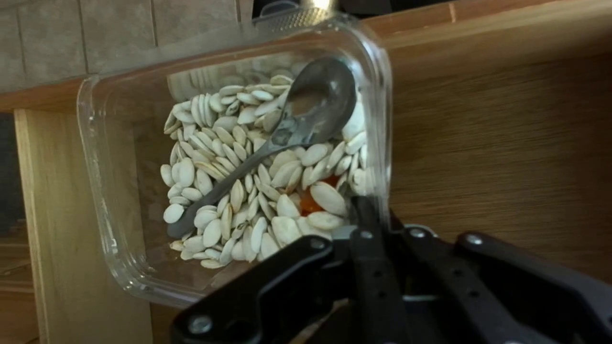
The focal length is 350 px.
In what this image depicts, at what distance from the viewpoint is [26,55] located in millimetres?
1391

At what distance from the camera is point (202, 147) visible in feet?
0.693

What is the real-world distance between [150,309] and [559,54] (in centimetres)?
50.2

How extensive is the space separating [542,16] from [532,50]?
2.95 inches

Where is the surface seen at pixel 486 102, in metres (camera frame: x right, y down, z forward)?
(0.150, -0.060, 0.294)

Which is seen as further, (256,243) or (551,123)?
(551,123)

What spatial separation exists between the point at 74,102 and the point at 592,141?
430 millimetres

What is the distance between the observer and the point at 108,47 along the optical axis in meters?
1.254

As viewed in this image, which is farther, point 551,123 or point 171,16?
point 171,16

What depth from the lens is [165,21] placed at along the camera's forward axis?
3.841 feet

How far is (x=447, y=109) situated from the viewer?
1.001 ft

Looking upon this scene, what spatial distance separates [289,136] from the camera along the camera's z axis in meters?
0.186

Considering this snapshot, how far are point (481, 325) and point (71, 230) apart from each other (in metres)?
0.388

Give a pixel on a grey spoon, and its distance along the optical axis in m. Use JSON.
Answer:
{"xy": [249, 165], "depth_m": 0.197}

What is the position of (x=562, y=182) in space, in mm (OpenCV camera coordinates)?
(204, 7, 281)

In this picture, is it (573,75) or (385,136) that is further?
(573,75)

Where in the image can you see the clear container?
(117, 252)

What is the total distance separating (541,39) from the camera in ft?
0.684

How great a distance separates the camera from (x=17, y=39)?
1400 millimetres
